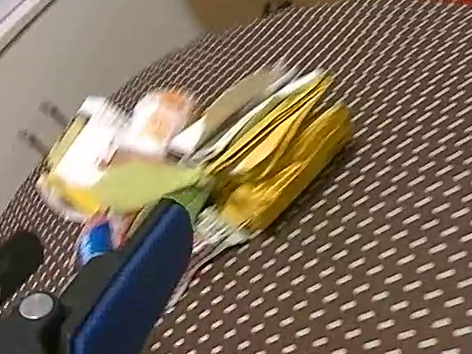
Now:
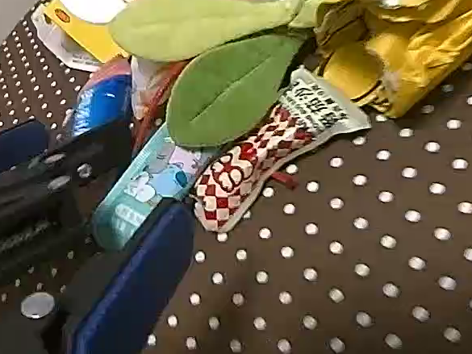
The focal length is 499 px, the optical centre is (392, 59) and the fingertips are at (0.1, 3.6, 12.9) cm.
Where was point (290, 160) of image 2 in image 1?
[203, 264]
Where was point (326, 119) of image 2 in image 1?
[220, 237]
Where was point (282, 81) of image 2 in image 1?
[196, 217]
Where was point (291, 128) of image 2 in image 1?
[201, 243]
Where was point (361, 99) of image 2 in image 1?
[242, 223]
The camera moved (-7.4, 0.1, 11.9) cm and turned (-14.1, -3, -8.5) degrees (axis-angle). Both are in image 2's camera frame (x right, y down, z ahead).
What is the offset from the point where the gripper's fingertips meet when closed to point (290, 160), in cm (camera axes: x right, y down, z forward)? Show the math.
Same point in image 1: (203, 264)
Lens distortion: too large to triangulate
Estimated depth ≈ 17.8 cm
Right of the camera = (x - centre x) × depth / focal length = (290 - 392) × 17.8 / 499 = -3.6 cm
Down from the camera = (y - centre y) × depth / focal length = (160 - 59) × 17.8 / 499 = 3.6 cm
Offset = (right, down, depth) - fingertips = (-3.6, 3.6, 17.8) - (0.1, 3.6, 12.9) = (-3.7, 0.0, 4.9) cm
Between the fingers? no
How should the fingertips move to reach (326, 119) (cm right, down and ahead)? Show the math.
Same point in image 1: (220, 237)
Lens distortion: too large to triangulate
Estimated depth ≈ 17.1 cm
Right of the camera = (x - centre x) × depth / focal length = (326 - 392) × 17.1 / 499 = -2.3 cm
Down from the camera = (y - centre y) × depth / focal length = (119 - 59) × 17.1 / 499 = 2.1 cm
Offset = (right, down, depth) - fingertips = (-2.3, 2.1, 17.1) - (0.1, 3.6, 12.9) = (-2.4, -1.5, 4.2) cm
Between the fingers? no
